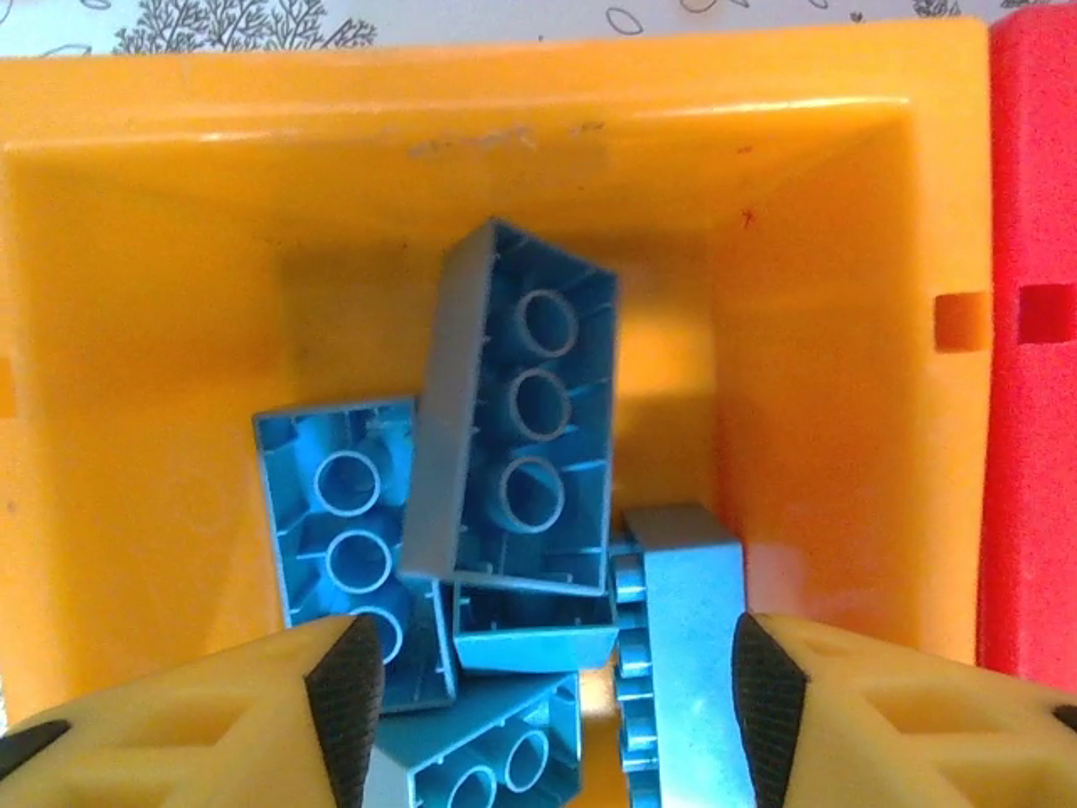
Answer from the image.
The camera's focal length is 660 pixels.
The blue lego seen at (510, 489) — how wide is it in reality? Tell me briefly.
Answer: I'd estimate 3.7 cm.
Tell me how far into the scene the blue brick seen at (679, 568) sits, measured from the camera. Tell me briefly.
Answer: 12.3 cm, roughly.
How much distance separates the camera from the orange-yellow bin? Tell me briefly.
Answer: Close to 11.4 cm.
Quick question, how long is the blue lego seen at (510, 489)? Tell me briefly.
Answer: Roughly 6.2 cm at its longest.
